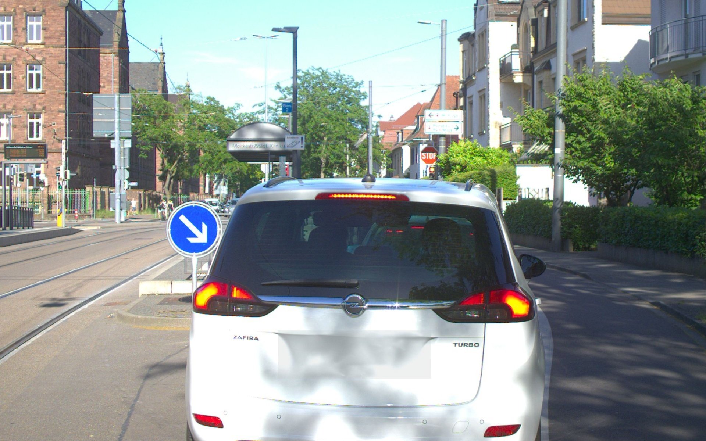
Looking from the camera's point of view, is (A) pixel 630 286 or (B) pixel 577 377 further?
(A) pixel 630 286

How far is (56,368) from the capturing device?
1127 centimetres

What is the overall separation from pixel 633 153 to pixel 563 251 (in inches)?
175

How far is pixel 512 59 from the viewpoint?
6678 centimetres

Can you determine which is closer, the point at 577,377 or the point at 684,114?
the point at 577,377

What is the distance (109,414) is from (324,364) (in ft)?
11.2

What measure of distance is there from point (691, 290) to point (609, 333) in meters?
6.77

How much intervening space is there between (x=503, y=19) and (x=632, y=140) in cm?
3726

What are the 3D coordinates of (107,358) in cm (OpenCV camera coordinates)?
(-229, 134, 1191)

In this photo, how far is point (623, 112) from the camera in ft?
101

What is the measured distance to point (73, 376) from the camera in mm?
10763

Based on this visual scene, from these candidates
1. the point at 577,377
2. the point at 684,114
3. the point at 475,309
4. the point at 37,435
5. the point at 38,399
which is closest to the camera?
the point at 475,309

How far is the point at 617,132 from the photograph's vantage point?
30.4 m

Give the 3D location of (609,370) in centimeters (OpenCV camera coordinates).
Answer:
(243, 144, 1183)

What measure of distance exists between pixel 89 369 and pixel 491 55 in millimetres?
60728

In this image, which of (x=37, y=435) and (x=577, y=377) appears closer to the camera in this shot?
(x=37, y=435)

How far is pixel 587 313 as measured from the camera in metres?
17.4

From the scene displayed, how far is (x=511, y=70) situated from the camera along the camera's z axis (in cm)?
6682

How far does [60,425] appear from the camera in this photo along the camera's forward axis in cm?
846

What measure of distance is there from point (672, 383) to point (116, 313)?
7869 millimetres

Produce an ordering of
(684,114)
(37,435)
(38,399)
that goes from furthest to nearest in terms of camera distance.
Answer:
(684,114) → (38,399) → (37,435)

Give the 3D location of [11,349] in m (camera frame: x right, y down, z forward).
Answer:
(-3.42, 1.33, 12.69)

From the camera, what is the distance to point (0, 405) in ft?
30.4
